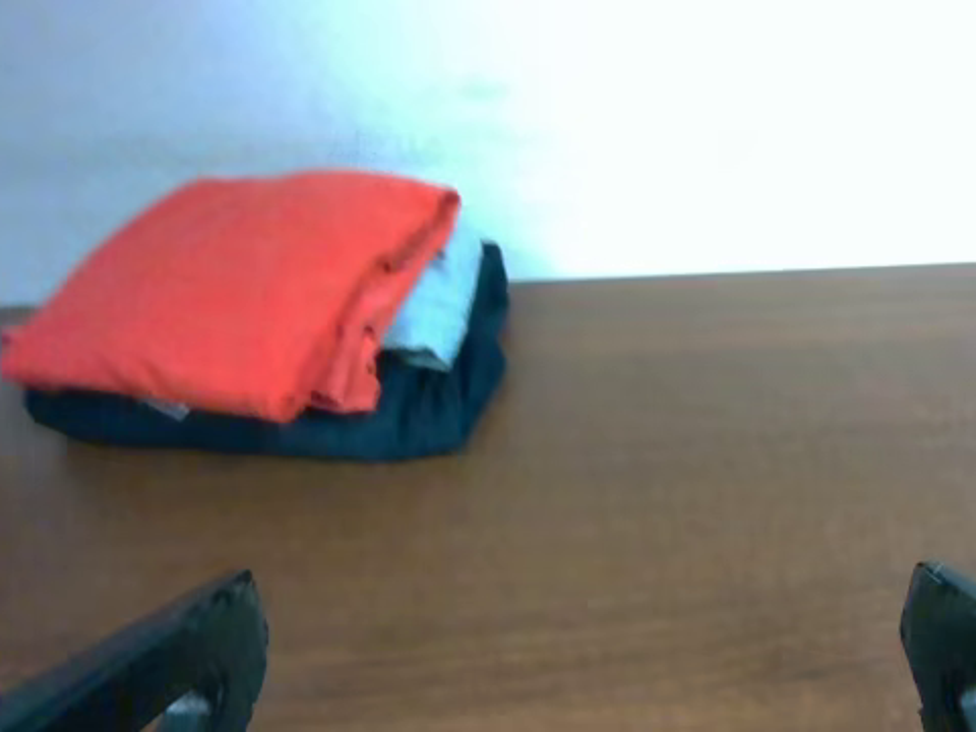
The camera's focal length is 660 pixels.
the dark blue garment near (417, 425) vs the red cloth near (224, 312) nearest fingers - the dark blue garment
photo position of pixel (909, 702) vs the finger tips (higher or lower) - lower
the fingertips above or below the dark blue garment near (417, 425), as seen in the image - below
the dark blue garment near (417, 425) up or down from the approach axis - down
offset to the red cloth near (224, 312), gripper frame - 0.207 m left, then 0.063 m down, then 0.277 m forward
